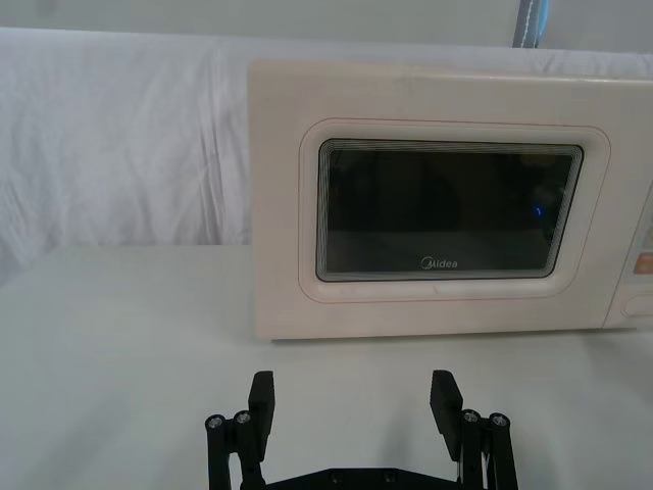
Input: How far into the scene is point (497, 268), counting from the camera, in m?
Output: Approximately 0.382 metres.
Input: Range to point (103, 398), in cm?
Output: Approximately 33.5 centimetres.
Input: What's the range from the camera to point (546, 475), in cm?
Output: Approximately 27.8 centimetres.
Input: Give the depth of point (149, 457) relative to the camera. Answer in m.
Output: Approximately 0.286 metres.
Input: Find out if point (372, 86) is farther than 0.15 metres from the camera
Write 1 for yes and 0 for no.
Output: 1
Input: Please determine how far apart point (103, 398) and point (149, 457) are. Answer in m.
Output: Approximately 0.082 metres.
